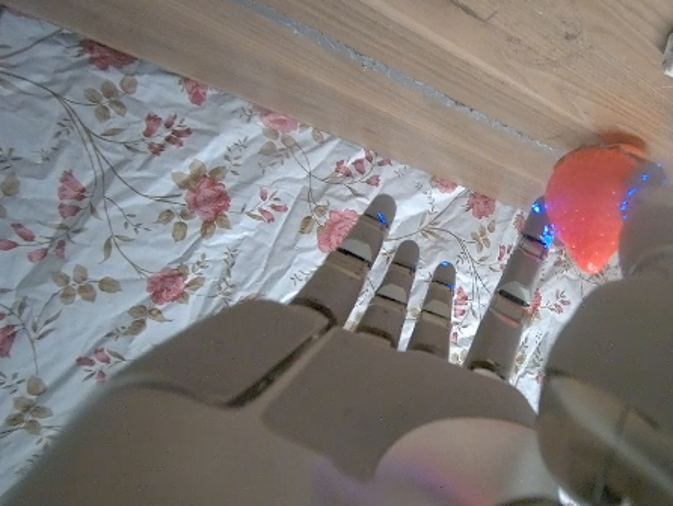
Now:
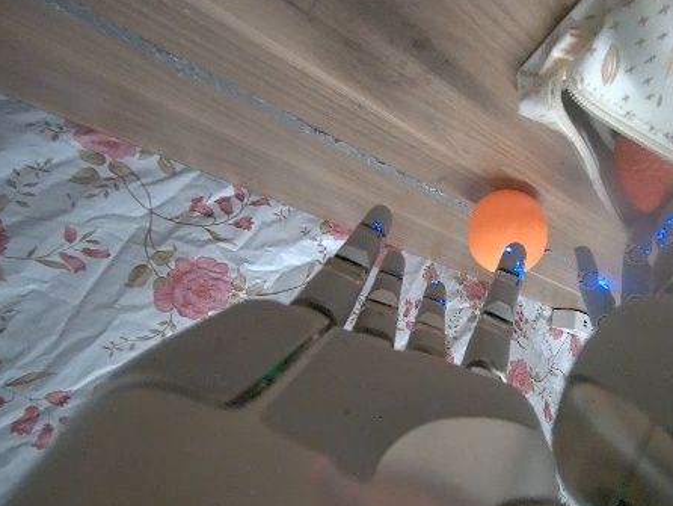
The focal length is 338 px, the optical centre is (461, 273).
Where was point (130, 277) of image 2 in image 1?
[301, 226]
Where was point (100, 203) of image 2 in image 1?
[278, 169]
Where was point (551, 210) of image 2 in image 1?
[656, 159]
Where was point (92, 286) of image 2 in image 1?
[279, 233]
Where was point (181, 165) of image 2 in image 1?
[327, 134]
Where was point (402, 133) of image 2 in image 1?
[531, 101]
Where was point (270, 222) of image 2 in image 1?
[392, 179]
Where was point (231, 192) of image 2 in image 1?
[363, 155]
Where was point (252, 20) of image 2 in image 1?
[439, 29]
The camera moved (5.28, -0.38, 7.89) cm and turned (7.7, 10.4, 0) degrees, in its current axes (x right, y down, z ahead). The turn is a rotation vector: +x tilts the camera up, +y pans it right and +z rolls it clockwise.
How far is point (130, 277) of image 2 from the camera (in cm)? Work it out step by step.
Same point in image 1: (301, 226)
Lens distortion: small
With the camera's turn undone = (301, 226) rotated by (-7.7, -10.4, 0) degrees = (220, 269)
Shift in x = 220 - 130 = 90 px
Pixels from centre = 220 - 461 = -241 px
Depth = (focal length · move right - pixels from centre · move ahead) / shift = (338 · 5.28 - (-241) · 7.89) / 90 = (1784.64 - (-1901.49)) / 90 = 3686.13 / 90 = 41.0 cm
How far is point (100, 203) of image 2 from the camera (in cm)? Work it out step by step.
Same point in image 1: (278, 169)
Lens distortion: small, but non-square pixels can throw off triangulation
Depth by eye ≈ 39.6 cm
